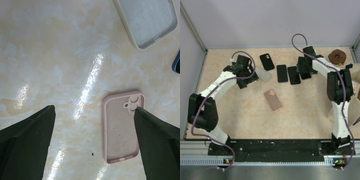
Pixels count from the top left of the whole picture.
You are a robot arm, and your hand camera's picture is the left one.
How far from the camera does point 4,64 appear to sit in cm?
20.8

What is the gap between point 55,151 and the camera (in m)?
0.287

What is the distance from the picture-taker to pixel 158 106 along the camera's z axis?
0.309 m

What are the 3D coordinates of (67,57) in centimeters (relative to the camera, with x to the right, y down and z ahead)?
(-3.1, -4.6, 22.6)

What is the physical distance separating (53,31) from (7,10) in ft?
0.182

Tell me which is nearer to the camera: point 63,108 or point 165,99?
point 63,108

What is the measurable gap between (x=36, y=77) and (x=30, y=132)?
0.473ft

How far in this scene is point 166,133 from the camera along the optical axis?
0.277 feet

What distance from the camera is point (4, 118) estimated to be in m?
0.237

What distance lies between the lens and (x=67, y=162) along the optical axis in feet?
0.998

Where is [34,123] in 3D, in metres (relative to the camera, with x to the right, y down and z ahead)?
(-0.034, 0.021, 0.101)

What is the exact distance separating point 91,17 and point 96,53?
0.049 m

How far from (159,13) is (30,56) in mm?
192

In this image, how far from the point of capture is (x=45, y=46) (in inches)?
8.38

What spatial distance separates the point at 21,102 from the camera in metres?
0.234

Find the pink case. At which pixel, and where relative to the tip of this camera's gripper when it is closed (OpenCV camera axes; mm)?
[120,127], offset (56, 52, 156)

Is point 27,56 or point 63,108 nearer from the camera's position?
point 27,56

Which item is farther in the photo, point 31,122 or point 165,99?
point 165,99
